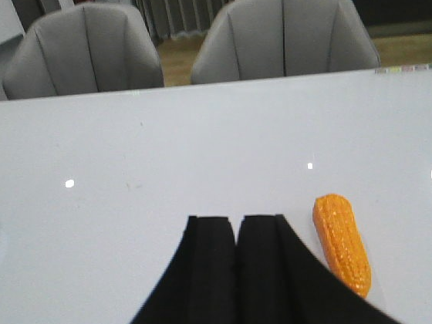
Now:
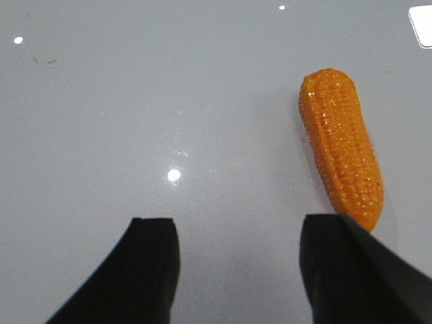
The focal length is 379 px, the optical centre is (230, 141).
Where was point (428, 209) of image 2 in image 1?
[407, 292]
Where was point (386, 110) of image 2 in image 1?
[376, 225]
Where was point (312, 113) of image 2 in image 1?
[321, 220]
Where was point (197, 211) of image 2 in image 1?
hidden
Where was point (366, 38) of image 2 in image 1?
[361, 177]
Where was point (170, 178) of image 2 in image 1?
hidden
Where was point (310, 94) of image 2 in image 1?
[319, 209]
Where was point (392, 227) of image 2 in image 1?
[381, 303]
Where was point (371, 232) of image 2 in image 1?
hidden
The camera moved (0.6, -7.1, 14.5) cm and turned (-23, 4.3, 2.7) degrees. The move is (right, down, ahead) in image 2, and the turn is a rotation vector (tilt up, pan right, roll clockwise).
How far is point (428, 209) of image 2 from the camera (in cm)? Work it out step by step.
Match in image 1: (407, 292)
Lens distortion: small
With the camera's turn undone = (407, 292) rotated by (23, -4.3, -2.7) degrees = (366, 124)
Shift in y = 124 - 209 = -85 px
Pixels from centre = 124 - 141 = -17 px
Depth = (focal length * move down - pixels from centre * move ahead) / shift = (379 * (-7.1) - (-17) * 14.5) / (-85) = (-2690.9 - (-246.5)) / (-85) = -2444.4 / (-85) = 28.8 cm
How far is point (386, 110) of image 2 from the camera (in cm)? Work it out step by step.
Match in image 1: (376, 225)
Lens distortion: small
With the camera's turn undone = (376, 225) rotated by (23, -4.3, -2.7) degrees = (344, 64)
Shift in y = 64 - 110 = -46 px
Pixels from centre = 64 - 141 = -77 px
Depth = (focal length * move down - pixels from centre * move ahead) / shift = (379 * (-7.1) - (-77) * 14.5) / (-46) = (-2690.9 - (-1116.5)) / (-46) = -1574.4 / (-46) = 34.2 cm
